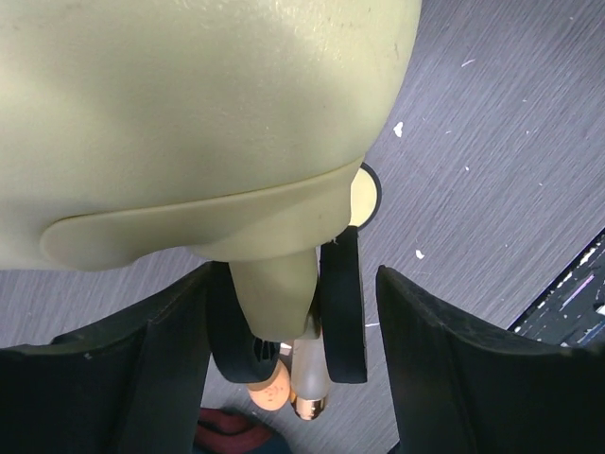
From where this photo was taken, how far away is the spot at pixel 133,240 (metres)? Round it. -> 0.08 metres or so.
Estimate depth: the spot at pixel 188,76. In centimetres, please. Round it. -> 6 centimetres, roughly.
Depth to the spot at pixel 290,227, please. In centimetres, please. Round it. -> About 8 centimetres.
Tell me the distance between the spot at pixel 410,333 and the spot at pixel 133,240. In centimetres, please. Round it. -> Around 7 centimetres.
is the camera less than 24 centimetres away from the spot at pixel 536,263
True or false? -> False
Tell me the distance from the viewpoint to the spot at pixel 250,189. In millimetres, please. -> I'd estimate 75 millimetres.
